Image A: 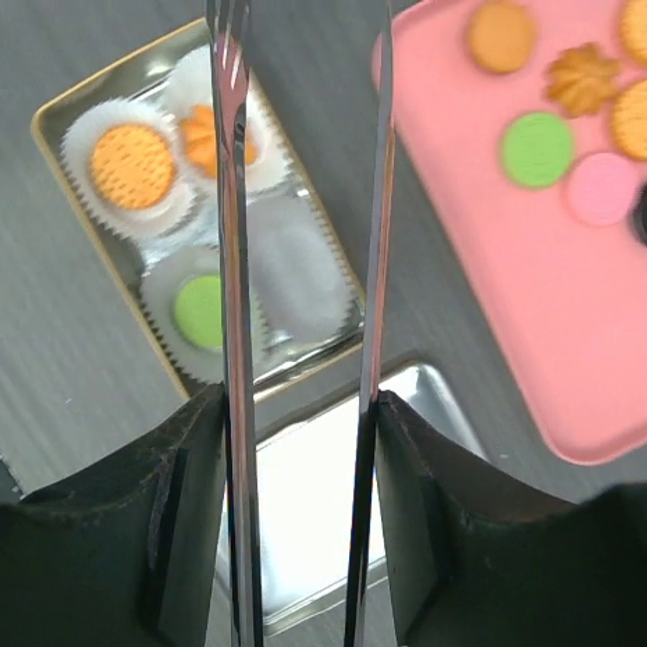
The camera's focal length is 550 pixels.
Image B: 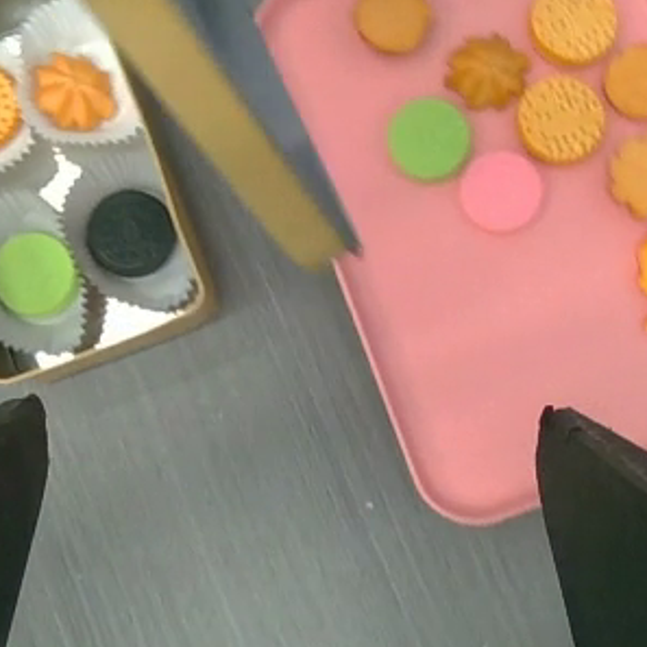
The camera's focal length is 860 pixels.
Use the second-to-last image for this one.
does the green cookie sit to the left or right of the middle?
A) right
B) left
A
